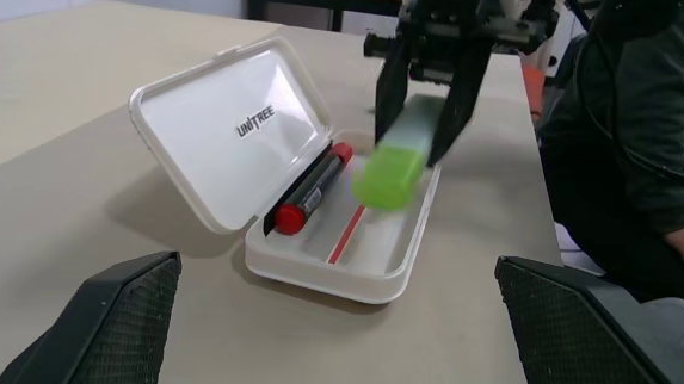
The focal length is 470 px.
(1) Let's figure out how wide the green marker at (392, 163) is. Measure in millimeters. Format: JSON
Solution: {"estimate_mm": 30}
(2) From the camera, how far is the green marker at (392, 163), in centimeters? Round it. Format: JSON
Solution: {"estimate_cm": 25}
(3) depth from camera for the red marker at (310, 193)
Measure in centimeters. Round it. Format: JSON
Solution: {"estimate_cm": 28}
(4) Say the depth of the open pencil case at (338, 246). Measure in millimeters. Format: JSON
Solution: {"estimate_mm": 271}
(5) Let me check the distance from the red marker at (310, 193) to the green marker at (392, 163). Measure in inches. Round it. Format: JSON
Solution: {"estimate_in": 2}
